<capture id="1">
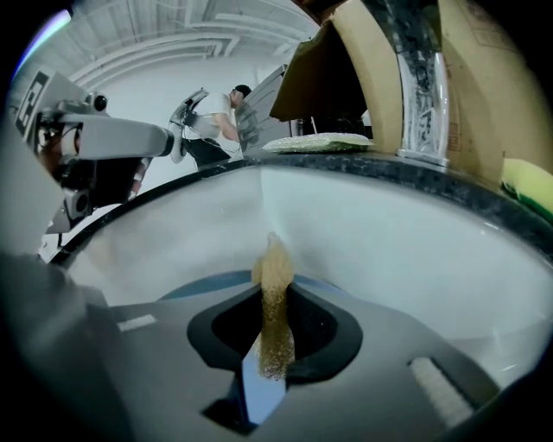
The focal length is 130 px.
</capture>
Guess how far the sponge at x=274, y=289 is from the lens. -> 9.1 centimeters
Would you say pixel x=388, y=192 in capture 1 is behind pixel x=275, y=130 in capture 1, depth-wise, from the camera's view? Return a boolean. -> false
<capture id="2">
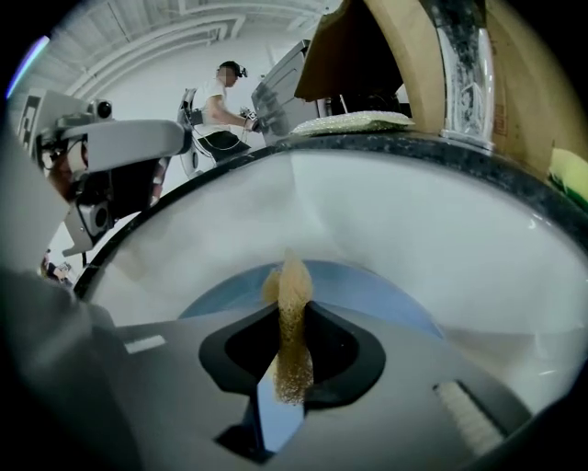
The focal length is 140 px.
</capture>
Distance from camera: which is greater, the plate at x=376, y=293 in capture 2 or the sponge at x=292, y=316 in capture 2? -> the plate
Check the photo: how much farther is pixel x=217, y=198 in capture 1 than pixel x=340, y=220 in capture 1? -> 7.6 centimeters
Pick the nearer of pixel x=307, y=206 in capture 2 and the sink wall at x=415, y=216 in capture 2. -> the sink wall at x=415, y=216 in capture 2
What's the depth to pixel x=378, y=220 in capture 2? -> 12.0 centimeters
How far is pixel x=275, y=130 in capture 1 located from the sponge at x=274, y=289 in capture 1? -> 55.7 centimeters
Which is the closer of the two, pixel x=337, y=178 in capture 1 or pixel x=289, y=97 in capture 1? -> pixel x=337, y=178 in capture 1
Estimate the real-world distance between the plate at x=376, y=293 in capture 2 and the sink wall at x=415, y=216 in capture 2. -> 8.5 centimeters
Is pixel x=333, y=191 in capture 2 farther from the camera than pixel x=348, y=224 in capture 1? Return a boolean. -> true
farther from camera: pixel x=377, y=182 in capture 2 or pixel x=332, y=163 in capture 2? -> pixel x=332, y=163 in capture 2
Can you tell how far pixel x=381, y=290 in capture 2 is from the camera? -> 12.5 centimeters
